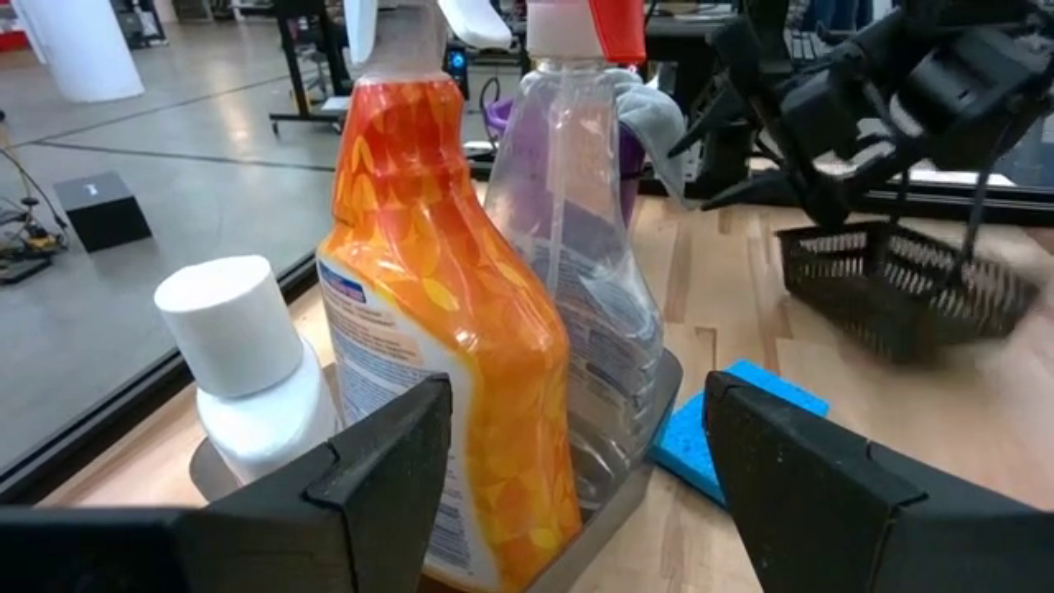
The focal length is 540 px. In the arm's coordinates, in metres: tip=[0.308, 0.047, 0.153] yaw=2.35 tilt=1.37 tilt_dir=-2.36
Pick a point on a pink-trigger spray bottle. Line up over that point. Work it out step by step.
Pink-trigger spray bottle: pixel (585, 214)
Spot straight below the gripper: below the image
Gap right in the image ≈ 0.012 m
Gap up in the image ≈ 0.122 m
Image right, in the arm's axes = (cos(yaw), sin(yaw)) = (cos(2.35), sin(2.35)) = (-0.703, 0.711)
Image up, in the arm's axes = (-sin(yaw), cos(yaw)) = (-0.711, -0.703)
Move = gap right × image right + gap up × image up = 0.012 × (-0.703, 0.711) + 0.122 × (-0.711, -0.703) = (-0.095, -0.077) m
New position = tip + move = (0.308, 0.047) + (-0.095, -0.077) = (0.213, -0.030) m
Distance to move = √((-0.095)² + (-0.077)²) = 0.122 m
Lined up already (within 0.02 m)? 0.122 ≥ 0.02, so no
